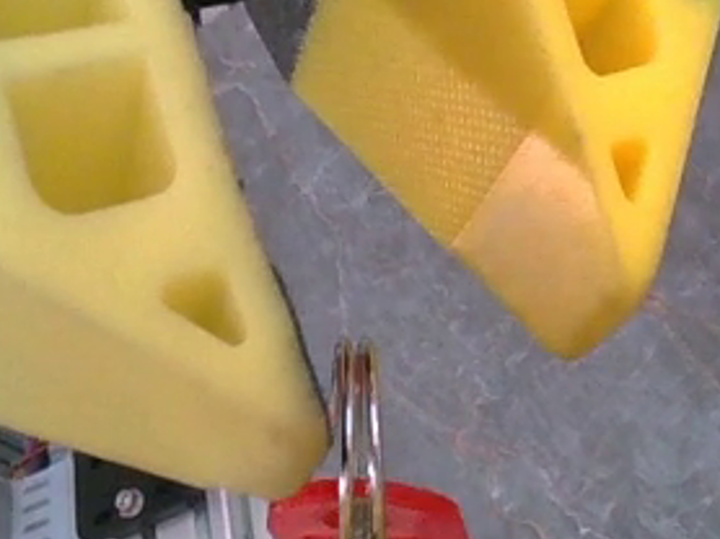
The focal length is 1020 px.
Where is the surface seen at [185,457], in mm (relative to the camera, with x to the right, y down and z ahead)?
(-14, 15, 82)

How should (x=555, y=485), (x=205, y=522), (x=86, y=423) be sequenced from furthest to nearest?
(x=205, y=522), (x=555, y=485), (x=86, y=423)

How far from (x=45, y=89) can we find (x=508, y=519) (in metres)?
0.356

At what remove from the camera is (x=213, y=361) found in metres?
0.073

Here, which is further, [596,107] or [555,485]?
[555,485]

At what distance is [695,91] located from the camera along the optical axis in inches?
3.86

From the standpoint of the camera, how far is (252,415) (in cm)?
7.6

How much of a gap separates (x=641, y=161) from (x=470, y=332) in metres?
0.360

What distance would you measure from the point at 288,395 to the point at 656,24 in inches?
2.05

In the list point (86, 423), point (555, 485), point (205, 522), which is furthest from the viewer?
point (205, 522)

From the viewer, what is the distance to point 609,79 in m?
0.093

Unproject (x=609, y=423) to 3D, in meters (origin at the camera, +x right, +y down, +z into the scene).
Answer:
(0.099, 0.061, 0.400)

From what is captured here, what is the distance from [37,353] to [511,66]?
0.051 metres

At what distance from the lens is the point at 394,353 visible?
0.464 meters

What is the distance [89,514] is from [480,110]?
438mm

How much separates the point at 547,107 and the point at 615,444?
0.324 metres

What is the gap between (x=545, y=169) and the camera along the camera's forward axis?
3.78 inches

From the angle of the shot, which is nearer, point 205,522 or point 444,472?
point 444,472

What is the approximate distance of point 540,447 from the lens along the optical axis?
409 mm

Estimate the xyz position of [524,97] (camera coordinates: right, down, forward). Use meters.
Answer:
(0.016, -0.016, 0.096)

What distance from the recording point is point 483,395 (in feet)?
1.418

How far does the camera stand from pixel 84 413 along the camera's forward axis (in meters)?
0.080
